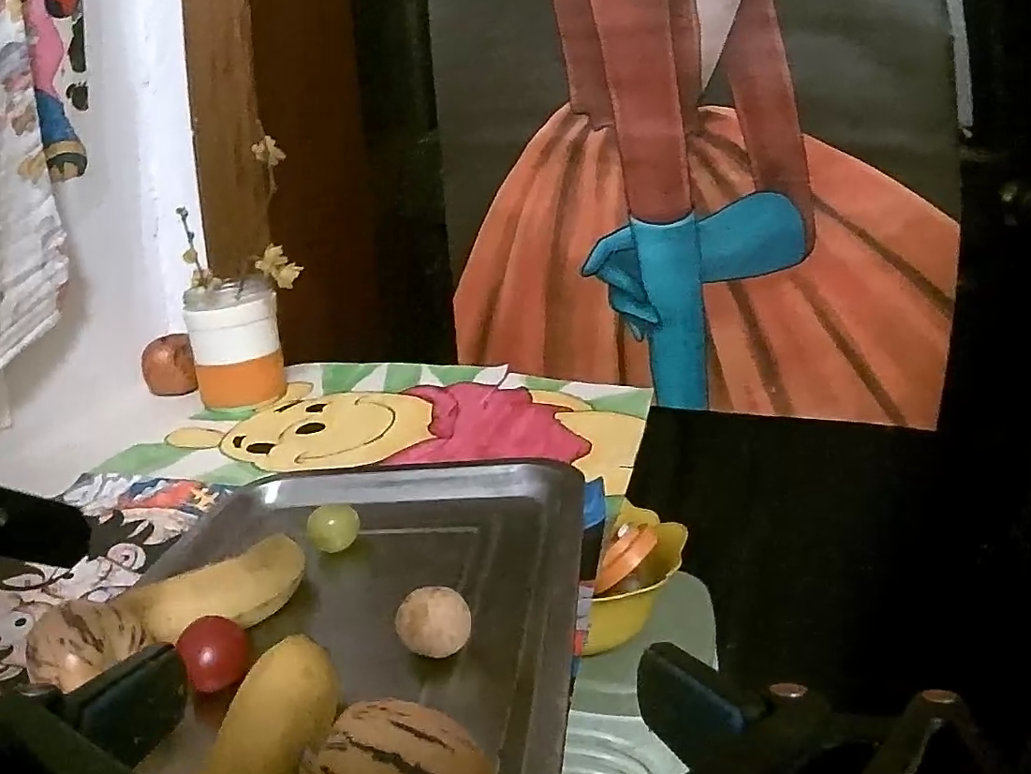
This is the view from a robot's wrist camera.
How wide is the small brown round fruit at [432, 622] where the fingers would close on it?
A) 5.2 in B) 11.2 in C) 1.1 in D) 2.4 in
C)
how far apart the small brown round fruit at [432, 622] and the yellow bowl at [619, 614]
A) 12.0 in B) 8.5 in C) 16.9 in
C)
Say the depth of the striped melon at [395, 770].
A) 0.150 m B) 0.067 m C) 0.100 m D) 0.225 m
A)
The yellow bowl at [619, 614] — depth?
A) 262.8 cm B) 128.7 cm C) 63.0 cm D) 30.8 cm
C)
